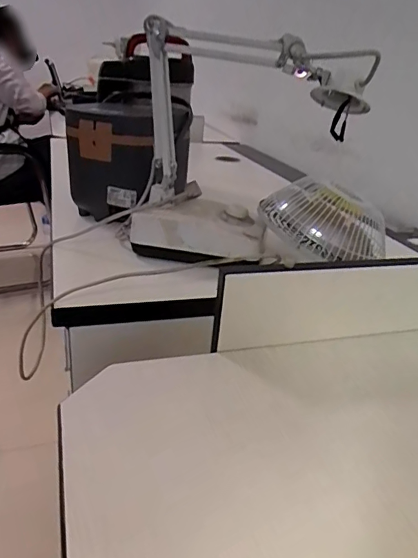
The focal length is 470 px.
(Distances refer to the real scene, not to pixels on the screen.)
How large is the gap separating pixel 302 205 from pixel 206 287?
169mm

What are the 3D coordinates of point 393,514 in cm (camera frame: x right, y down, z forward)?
(12.9, 16.5, 32.9)

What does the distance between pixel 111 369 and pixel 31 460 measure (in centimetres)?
136.1

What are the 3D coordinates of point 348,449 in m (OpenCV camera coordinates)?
(0.114, 0.139, 0.385)

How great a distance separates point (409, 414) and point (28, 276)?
2.57 metres

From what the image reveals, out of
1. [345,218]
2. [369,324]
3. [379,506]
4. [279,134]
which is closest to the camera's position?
[379,506]

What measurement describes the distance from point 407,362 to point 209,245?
30.6 cm

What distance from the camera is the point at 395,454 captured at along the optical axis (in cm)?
37.7

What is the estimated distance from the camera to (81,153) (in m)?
0.79

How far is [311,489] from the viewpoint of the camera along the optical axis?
0.35m

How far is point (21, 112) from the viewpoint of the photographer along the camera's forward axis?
2303 millimetres

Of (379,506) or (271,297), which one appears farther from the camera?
(271,297)

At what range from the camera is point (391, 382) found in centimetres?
46.3

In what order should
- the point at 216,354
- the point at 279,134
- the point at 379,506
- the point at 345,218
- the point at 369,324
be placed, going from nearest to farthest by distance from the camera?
the point at 379,506 < the point at 216,354 < the point at 369,324 < the point at 345,218 < the point at 279,134

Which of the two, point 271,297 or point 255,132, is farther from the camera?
point 255,132

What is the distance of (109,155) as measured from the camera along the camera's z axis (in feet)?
2.54

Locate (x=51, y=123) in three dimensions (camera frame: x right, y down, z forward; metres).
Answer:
(-0.821, -0.813, 2.480)

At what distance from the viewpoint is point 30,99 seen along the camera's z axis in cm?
221.5

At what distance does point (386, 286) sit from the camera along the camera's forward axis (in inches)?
20.40

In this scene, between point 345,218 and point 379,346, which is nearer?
point 379,346

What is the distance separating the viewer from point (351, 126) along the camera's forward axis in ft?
3.51

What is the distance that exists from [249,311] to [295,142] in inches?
42.49

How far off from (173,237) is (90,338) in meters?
0.19
